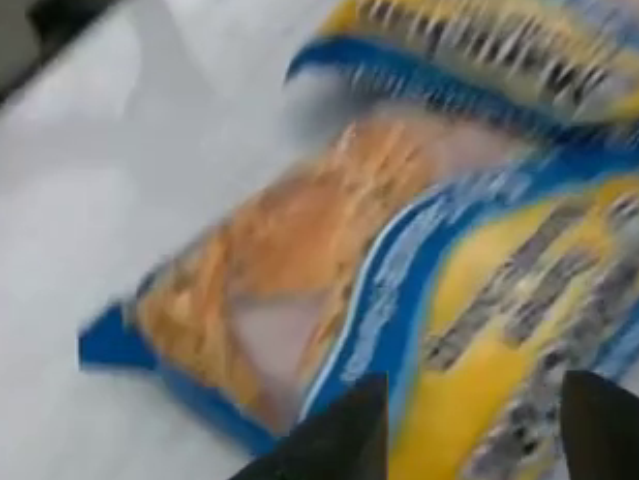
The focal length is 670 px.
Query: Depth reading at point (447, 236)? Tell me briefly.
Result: Approximately 16.7cm.
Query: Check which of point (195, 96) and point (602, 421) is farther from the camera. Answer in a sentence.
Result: Point (195, 96), it's more distant.
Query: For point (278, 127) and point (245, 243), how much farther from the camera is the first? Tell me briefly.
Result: Roughly 7.7cm.
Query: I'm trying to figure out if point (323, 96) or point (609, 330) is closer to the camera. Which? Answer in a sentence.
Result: I'd say point (609, 330).
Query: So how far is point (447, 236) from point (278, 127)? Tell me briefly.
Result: Around 10.5cm, point to point.
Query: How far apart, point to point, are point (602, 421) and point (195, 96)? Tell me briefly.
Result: approx 21.9cm
